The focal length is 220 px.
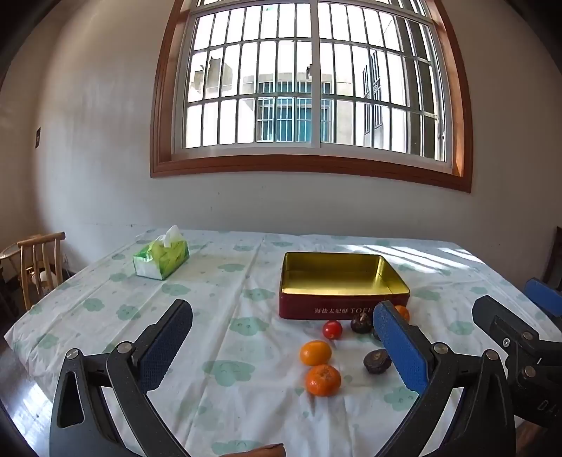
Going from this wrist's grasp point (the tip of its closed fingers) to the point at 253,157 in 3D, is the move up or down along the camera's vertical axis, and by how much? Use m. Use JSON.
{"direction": "up", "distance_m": 0.354}

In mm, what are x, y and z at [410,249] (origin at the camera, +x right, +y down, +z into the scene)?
(439, 38, 647)

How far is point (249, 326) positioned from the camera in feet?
1.071

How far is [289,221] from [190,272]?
0.492 meters

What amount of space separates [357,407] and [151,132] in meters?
1.169

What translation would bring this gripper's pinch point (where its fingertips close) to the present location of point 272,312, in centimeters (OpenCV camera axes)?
(-1.8, 9.5, 23.2)

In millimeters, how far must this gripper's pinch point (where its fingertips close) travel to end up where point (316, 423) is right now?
173

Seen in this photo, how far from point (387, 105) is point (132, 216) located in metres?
1.463

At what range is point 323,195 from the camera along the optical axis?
0.830 meters

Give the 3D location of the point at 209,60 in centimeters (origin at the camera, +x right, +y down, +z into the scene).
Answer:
(-41.1, -99.3, 85.4)

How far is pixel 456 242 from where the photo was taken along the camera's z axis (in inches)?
31.92

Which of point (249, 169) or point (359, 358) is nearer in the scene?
point (359, 358)

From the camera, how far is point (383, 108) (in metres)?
0.874

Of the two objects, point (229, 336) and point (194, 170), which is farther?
point (194, 170)

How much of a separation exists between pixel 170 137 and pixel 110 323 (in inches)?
36.72

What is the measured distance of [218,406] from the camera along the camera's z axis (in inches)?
7.24

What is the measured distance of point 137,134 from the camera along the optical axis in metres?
0.810

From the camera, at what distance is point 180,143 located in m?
0.947

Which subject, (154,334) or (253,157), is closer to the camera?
(154,334)

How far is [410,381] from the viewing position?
0.197ft

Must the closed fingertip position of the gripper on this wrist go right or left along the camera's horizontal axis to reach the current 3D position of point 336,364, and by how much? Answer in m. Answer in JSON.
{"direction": "right", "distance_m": 0.074}

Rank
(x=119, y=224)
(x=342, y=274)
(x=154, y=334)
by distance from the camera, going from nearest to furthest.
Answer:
(x=154, y=334) → (x=342, y=274) → (x=119, y=224)

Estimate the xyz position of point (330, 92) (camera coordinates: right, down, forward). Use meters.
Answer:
(0.237, -0.721, 0.879)

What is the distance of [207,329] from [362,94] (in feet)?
3.800

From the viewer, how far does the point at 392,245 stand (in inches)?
26.63

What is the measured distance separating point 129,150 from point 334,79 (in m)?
1.106

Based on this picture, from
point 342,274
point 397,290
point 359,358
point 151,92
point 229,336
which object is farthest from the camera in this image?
point 151,92
